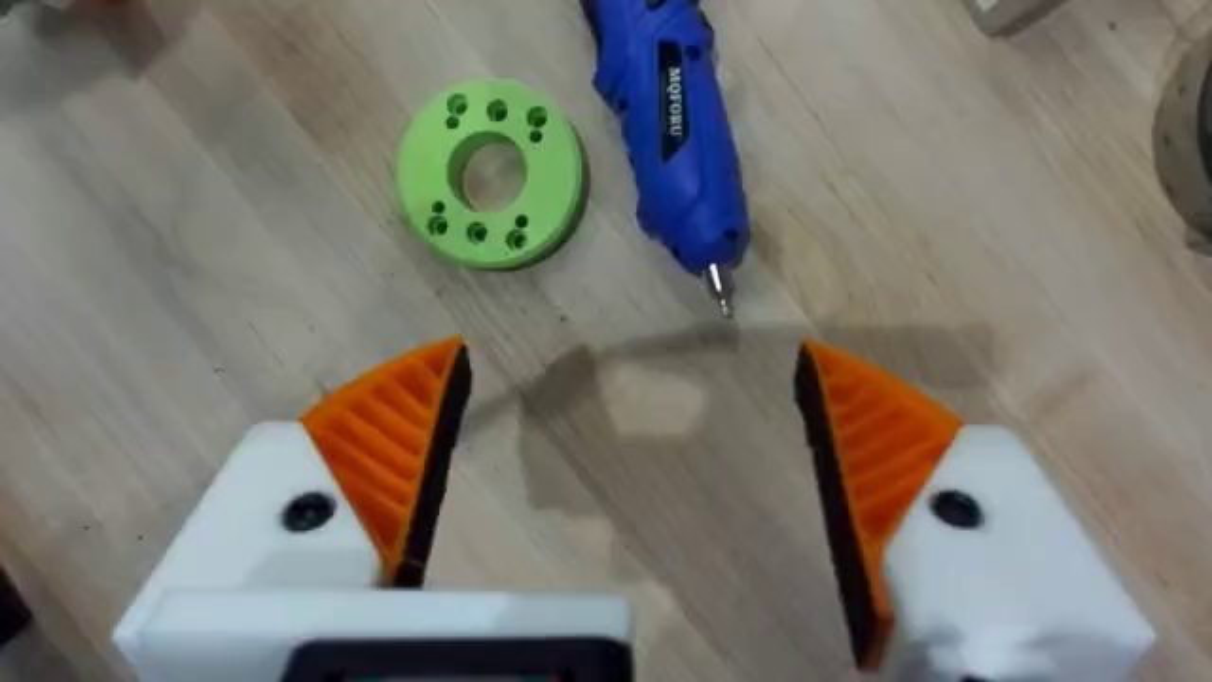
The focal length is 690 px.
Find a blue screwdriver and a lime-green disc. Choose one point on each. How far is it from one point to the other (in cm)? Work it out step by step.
Blue screwdriver: pixel (654, 78), depth ≈ 29.4 cm
Lime-green disc: pixel (485, 112), depth ≈ 32.2 cm
Offset in the image plane ≈ 7.7 cm
Depth offset = 32.2 - 29.4 = 2.8 cm
Distance = √(offset in the image plane² + depth offset²) = √(7.7² + 2.8²) = 8.2 cm
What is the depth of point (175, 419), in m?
0.355
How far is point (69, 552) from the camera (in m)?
0.361
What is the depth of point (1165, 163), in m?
0.316
